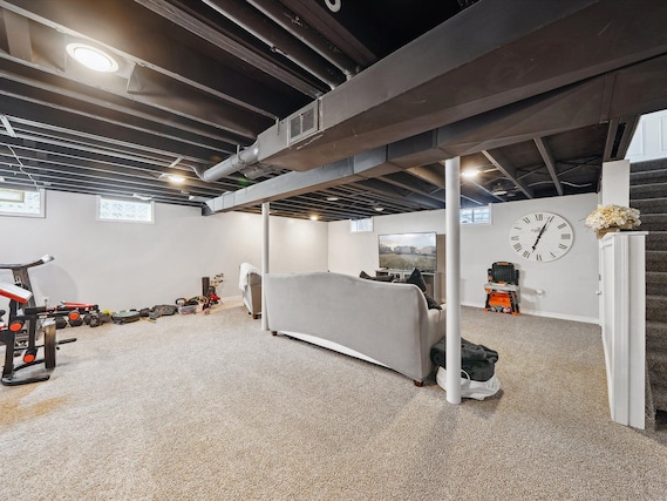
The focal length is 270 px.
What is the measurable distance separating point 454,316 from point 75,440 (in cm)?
289

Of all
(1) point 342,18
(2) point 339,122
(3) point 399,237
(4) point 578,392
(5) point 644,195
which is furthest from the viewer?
(3) point 399,237

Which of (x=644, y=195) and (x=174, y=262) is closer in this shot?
(x=644, y=195)

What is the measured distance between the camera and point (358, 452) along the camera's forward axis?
1.70 meters

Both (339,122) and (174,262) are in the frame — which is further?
(174,262)

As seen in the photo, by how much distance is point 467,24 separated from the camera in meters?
1.06

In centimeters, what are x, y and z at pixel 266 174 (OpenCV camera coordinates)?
(-93, -106, 367)

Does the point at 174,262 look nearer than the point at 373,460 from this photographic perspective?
No

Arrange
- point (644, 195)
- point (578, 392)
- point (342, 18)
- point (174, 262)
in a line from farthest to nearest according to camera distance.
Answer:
point (174, 262)
point (644, 195)
point (578, 392)
point (342, 18)

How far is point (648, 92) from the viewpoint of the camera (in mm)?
1243

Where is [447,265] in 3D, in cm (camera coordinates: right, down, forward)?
(96, 13, 229)

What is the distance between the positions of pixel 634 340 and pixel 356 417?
2.02m

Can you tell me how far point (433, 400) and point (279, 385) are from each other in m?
1.37

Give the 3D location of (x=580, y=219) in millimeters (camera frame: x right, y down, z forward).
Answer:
(4052, -500, 4496)

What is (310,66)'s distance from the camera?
148cm

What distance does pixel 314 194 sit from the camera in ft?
16.4

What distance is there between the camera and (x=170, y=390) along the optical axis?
2397 millimetres

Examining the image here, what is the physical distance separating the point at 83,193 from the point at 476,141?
20.5 feet

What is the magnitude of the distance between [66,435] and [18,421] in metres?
0.52

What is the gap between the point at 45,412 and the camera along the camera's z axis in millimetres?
2050

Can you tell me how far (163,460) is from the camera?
160 centimetres

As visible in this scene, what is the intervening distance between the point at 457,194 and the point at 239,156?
79.9 inches

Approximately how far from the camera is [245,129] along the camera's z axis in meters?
2.24
